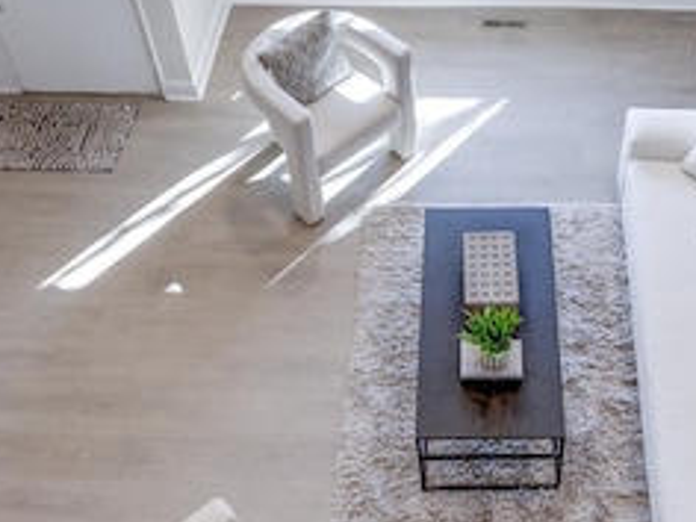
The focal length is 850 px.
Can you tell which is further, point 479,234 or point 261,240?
point 261,240

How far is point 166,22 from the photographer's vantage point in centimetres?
471

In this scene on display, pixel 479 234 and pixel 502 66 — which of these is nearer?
pixel 479 234

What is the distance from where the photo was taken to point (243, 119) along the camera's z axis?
193 inches

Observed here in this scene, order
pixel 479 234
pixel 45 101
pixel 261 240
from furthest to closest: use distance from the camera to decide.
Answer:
1. pixel 45 101
2. pixel 261 240
3. pixel 479 234

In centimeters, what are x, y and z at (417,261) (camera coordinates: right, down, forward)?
(34, -2, 404)

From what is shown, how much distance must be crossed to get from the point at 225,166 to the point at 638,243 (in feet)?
7.38

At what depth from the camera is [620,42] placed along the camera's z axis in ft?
16.4

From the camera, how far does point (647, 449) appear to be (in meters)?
3.09

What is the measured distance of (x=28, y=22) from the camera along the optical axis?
4825 millimetres

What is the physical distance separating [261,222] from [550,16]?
2403mm

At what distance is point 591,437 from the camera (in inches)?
132

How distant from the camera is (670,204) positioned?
3514 mm

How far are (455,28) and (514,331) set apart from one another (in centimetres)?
275

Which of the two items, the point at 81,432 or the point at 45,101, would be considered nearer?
the point at 81,432

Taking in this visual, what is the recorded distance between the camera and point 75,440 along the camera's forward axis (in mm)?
3699

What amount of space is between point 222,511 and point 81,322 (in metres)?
1.62

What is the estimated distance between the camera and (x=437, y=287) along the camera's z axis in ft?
11.2

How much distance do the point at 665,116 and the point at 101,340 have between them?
2.69 meters

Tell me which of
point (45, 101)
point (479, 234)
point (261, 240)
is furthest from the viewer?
point (45, 101)

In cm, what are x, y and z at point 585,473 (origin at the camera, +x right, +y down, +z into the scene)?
(91, 79, 328)

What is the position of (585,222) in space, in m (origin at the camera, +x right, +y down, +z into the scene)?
(1.16, -0.19, 4.03)

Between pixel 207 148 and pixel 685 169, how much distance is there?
254 cm
